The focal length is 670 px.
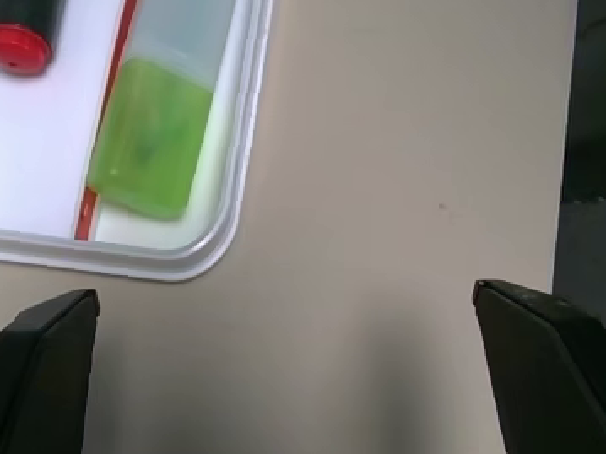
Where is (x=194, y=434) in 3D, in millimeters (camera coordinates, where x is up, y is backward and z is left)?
(-52, -162, 27)

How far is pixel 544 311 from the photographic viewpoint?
0.345 feet

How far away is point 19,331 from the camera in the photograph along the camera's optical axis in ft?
0.32

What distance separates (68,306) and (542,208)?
134 mm

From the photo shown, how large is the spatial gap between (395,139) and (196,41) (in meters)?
0.06

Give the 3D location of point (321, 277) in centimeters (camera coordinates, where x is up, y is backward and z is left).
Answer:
(-1.4, -17.9, -0.5)

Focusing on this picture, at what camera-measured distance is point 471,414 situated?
0.557 ft

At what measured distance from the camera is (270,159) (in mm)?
189

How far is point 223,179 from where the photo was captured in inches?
7.15

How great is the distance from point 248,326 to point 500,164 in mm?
84

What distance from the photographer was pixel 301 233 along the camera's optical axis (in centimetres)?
18.3

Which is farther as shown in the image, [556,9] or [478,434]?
[556,9]

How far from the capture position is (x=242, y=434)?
0.536ft

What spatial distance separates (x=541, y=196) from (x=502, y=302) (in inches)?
3.32

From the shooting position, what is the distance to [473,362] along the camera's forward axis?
0.17m

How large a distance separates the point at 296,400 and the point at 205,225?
0.172 feet

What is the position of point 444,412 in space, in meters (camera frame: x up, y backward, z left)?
(-0.047, -0.169, -0.036)

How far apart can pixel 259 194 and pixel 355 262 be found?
0.106 feet

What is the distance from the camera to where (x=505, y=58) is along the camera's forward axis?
206mm
